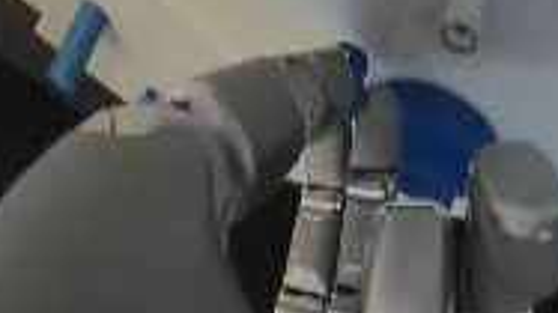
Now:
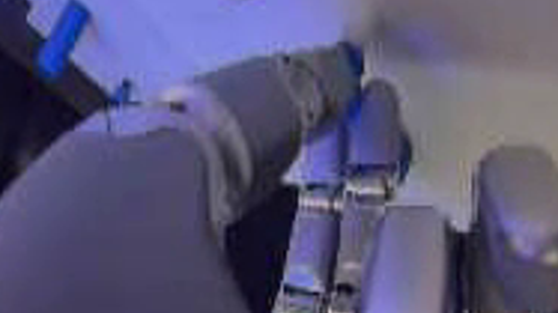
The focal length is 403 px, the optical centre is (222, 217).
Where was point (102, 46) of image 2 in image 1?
[123, 53]
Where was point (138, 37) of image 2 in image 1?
[164, 39]
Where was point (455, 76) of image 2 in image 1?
out of view
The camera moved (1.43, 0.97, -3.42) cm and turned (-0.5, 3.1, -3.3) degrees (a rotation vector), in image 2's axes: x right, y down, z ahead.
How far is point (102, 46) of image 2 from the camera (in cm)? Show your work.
Match in image 1: (123, 53)
Lens distortion: too large to triangulate
Depth by eye ≈ 27.3 cm
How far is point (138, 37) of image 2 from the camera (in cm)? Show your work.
Match in image 1: (164, 39)
Lens distortion: too large to triangulate
Depth by eye ≈ 23.5 cm
